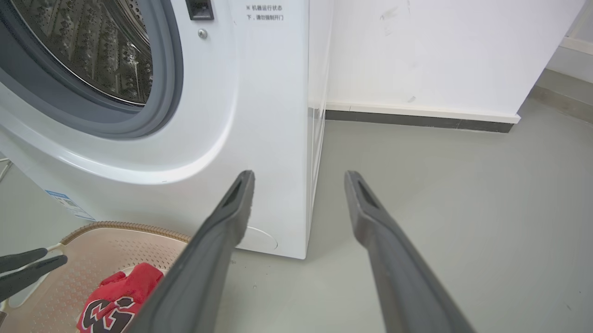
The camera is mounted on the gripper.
> How far does the spot at (84, 223) lie from the point of view of this shot? I need it in centimeters.
Estimated at 59.5 cm.
> How far does the spot at (433, 221) lie from the point of view of this shot? I need it in centimeters.
Estimated at 57.4 cm.
> How far does the spot at (350, 149) lie from the point of view of this shot? I need it in centimeters.
Estimated at 78.9 cm.
> How far does the spot at (296, 185) lie from the point of view of this shot? I need it in centimeters.
Estimated at 32.0 cm.
> How far does the spot at (376, 215) lie from the point of view of this shot? I need it in centimeters.
Estimated at 8.3 cm.
> How far does the spot at (369, 234) lie from the point of view of this shot? I need it in centimeters.
Estimated at 8.3 cm.
> Roughly how far is the spot at (350, 149) from the spot at (369, 234) in the actual scene? I need it in centimeters.
Best guess: 72.9 cm.
